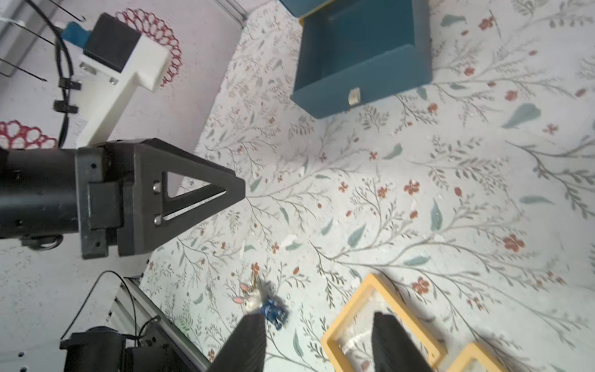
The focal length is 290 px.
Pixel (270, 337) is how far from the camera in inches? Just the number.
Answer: 15.1
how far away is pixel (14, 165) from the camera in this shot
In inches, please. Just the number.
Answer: 7.8
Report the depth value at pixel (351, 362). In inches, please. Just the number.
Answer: 12.0
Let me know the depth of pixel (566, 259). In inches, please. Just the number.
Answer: 8.4
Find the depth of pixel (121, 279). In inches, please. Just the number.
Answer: 29.3
